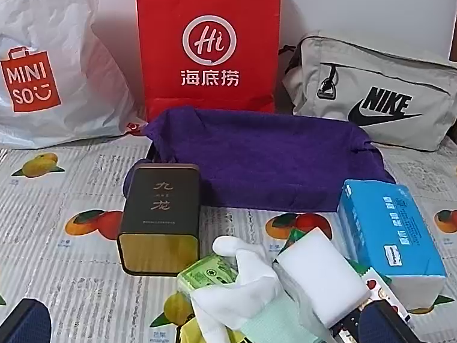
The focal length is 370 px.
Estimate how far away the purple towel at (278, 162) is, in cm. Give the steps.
Physical size ≈ 34.4 cm
Edge pixels: (150, 152), (387, 172)
Size in pixels = √((387 - 150)² + (172 - 152)²) = 238 px
Distance = focal length · physical size / size in pixels = 370 · 34.4 / 238 = 53.5 cm
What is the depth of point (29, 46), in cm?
44.9
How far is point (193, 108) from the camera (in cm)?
61.0
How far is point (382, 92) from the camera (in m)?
0.575
